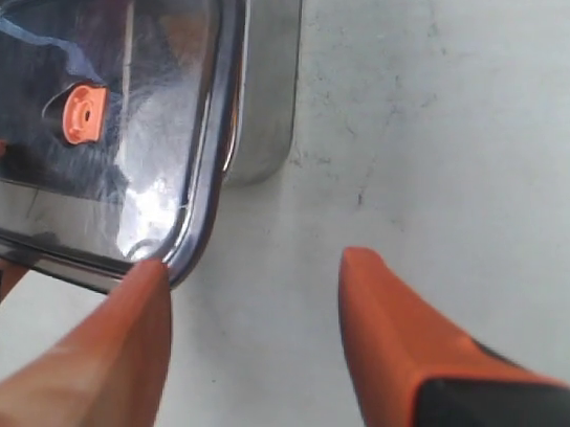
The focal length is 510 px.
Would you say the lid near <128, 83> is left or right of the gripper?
left
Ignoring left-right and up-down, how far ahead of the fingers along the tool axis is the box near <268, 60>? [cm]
roughly 14.7 cm
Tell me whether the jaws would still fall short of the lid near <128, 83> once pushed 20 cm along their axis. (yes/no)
no
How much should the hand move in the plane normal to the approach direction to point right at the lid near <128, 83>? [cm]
5.6 cm to the left, 2.2 cm up
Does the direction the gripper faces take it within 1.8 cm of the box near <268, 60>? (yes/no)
no
